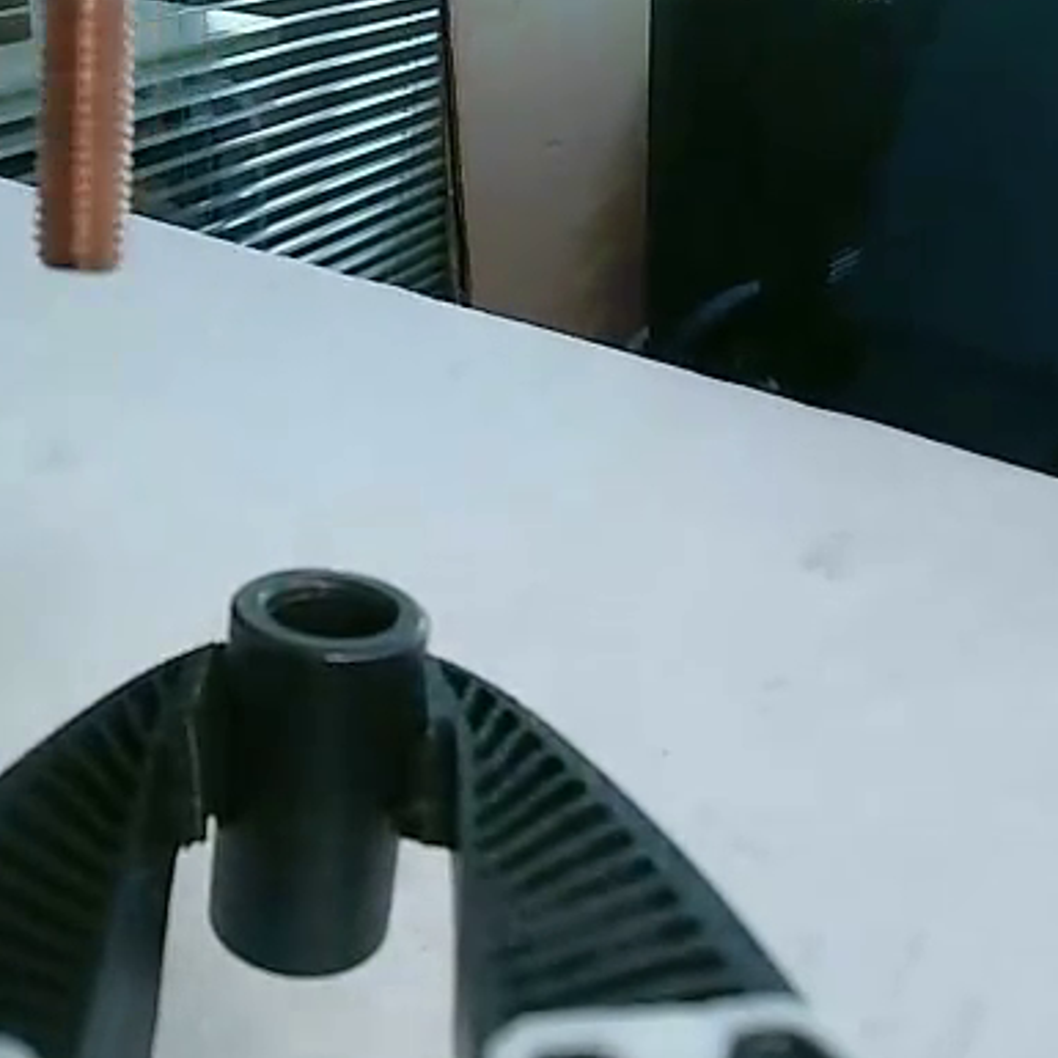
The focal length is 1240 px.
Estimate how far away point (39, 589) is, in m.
0.352
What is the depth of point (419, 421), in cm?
43.9
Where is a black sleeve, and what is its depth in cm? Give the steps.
Location: (320, 773)
Opposite edges: (328, 572), (328, 974)
Apparent size = 974 − 572 = 402 px
Physical size ≈ 4.2 cm
Depth = focal length × physical size / apparent size = 1240 × 4.2 / 402 = 13.0 cm
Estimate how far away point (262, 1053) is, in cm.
23.4
